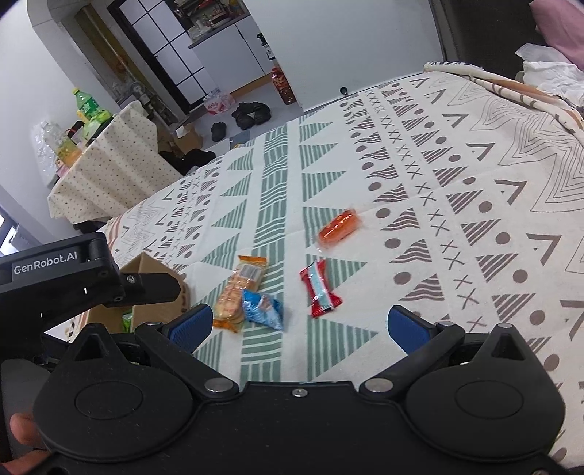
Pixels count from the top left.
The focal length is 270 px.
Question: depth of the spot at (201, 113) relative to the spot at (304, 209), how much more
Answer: My estimate is 225.5 centimeters.

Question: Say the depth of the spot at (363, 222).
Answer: 32.1 centimeters, roughly.

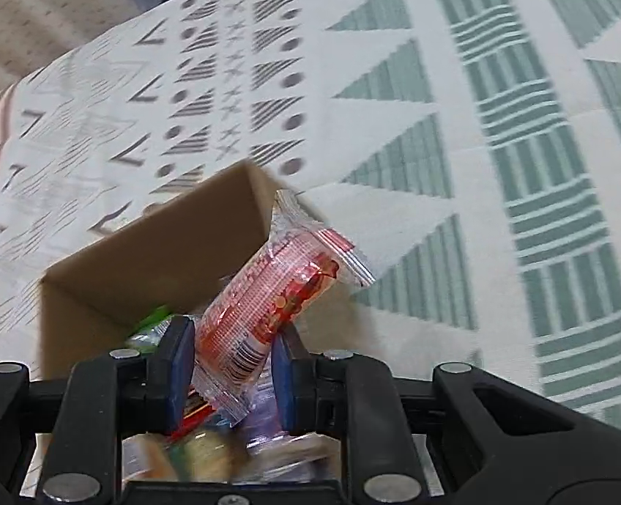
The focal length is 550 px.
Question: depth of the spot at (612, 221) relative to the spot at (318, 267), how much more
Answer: My estimate is 13.7 centimeters.

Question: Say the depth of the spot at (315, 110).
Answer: 39.3 centimeters, roughly.

